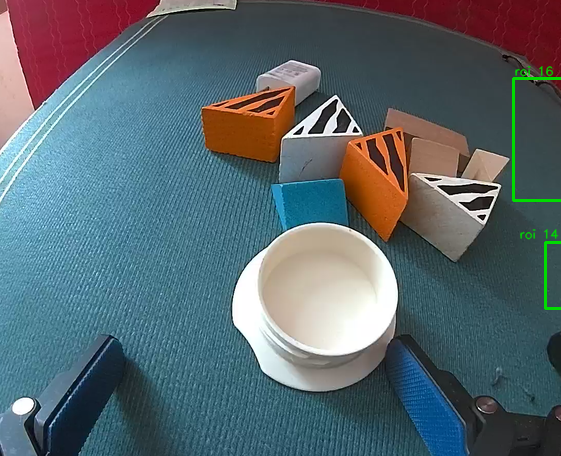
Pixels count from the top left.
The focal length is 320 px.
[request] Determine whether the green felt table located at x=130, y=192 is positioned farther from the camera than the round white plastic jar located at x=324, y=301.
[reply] yes
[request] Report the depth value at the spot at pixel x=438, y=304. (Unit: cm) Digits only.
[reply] 12.4
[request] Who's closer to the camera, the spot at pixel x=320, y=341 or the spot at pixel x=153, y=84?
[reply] spot at pixel x=320, y=341
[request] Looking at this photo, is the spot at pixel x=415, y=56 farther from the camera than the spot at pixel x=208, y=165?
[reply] yes
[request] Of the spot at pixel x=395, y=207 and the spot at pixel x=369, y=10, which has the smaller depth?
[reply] spot at pixel x=395, y=207
